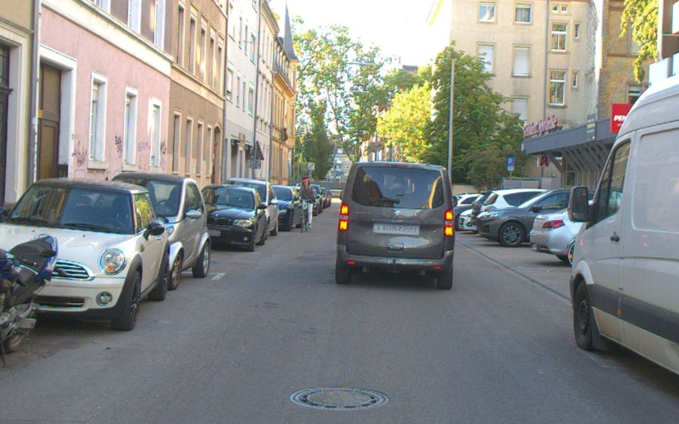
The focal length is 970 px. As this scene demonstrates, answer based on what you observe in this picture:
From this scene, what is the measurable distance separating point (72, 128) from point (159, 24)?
9.34 meters

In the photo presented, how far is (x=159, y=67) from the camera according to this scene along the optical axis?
28528 millimetres

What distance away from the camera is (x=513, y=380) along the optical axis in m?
7.67

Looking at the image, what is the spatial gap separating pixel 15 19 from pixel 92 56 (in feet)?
16.1

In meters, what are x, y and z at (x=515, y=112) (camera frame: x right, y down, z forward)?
(11.25, -6.07, 61.00)

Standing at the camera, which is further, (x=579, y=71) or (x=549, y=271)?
(x=579, y=71)

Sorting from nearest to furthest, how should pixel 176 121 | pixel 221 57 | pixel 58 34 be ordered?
pixel 58 34 → pixel 176 121 → pixel 221 57

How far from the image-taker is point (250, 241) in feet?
72.0

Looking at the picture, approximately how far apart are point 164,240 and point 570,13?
5943 centimetres

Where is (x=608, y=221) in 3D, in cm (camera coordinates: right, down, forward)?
(257, 9, 911)

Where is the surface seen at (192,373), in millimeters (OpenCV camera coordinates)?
(-1156, 1210, 7705)

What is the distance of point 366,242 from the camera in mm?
14420

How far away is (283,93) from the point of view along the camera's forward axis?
72433 millimetres

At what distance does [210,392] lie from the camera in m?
7.07

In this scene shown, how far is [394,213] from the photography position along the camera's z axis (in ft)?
47.2

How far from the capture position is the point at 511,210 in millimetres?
28129

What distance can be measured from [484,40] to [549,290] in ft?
174

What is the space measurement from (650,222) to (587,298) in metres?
2.13

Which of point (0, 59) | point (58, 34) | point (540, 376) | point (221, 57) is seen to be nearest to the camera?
point (540, 376)

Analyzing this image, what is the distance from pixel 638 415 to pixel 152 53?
75.0 ft

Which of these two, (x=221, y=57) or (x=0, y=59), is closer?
(x=0, y=59)

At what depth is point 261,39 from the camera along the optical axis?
56624 millimetres
